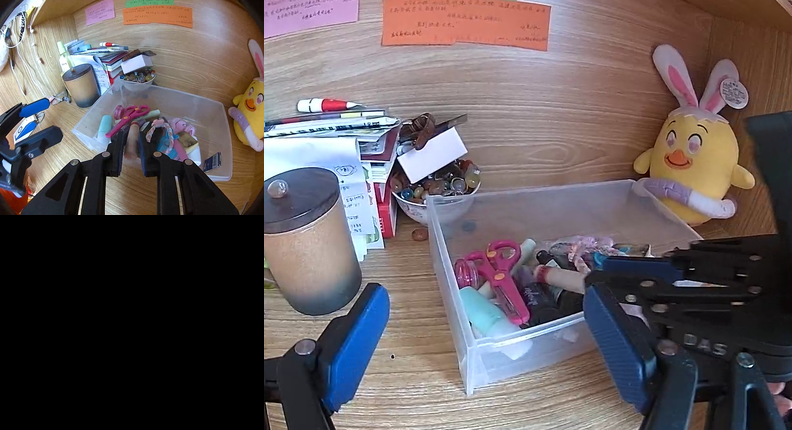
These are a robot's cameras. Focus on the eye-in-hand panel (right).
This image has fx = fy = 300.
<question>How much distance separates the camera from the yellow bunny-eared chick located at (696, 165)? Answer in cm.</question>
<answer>about 36.6 centimeters</answer>
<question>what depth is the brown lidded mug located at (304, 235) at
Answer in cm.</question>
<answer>about 16.8 centimeters</answer>
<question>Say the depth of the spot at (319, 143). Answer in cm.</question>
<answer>about 19.4 centimeters</answer>
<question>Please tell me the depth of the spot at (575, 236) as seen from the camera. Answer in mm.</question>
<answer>about 333 millimeters</answer>
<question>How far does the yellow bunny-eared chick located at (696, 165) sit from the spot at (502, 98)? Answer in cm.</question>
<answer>about 28.5 centimeters</answer>
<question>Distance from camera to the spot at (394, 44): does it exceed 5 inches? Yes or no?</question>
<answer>yes</answer>
